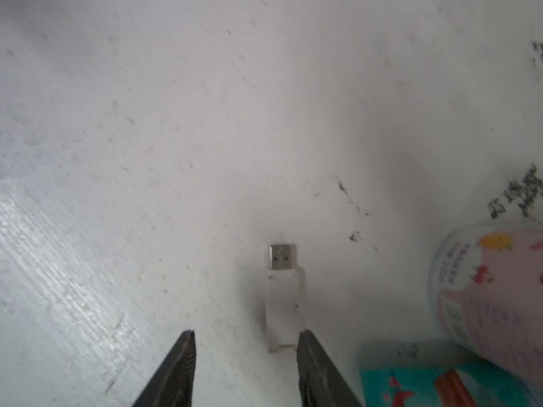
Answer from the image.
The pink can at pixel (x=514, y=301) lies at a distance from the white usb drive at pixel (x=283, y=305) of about 0.105m.
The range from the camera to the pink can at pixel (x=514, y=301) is 0.125m.
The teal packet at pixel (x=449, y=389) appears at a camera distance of 0.142m.
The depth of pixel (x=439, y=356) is 0.166m.
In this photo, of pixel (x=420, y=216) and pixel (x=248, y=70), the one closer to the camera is pixel (x=248, y=70).
